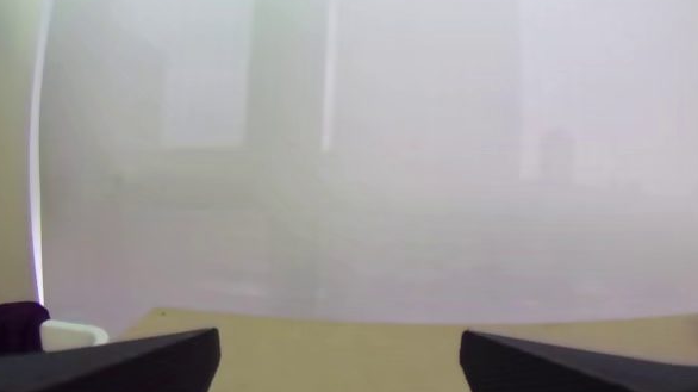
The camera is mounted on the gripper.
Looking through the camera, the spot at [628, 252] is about 67.6 cm away.
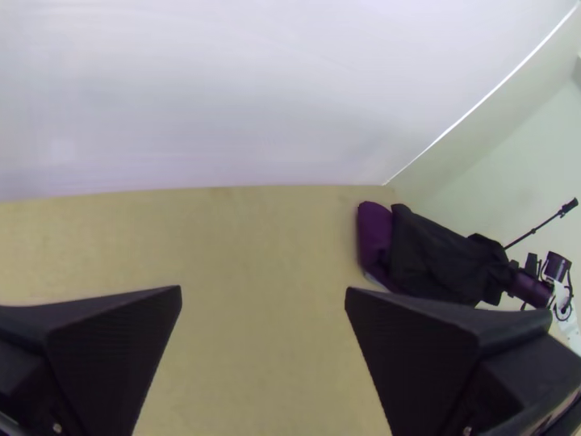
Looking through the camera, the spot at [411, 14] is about 40.3 cm away.
